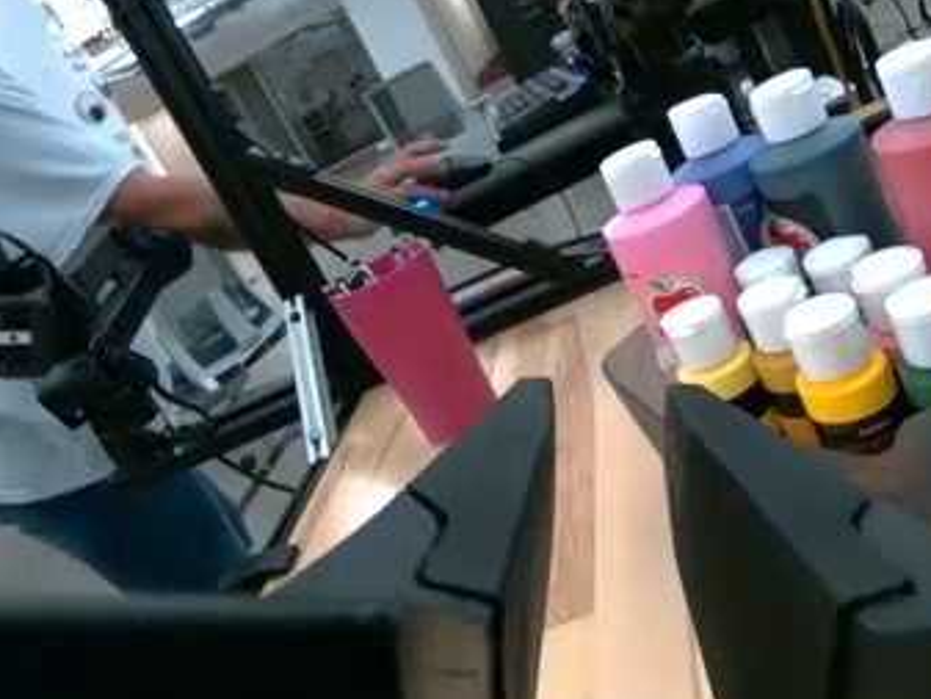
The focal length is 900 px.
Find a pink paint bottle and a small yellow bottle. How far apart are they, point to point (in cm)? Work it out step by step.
Pink paint bottle: at (667, 236), depth ≈ 38.3 cm
Small yellow bottle: at (769, 299), depth ≈ 35.8 cm
Gap across the image ≈ 4.5 cm
Depth gap = 38.3 − 35.8 = 2.5 cm
Distance = √(gap across the image² + depth gap²) = √(4.5² + 2.5²) = 5.1 cm
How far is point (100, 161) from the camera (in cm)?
101.5
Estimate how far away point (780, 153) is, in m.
0.382
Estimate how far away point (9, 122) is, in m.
0.953
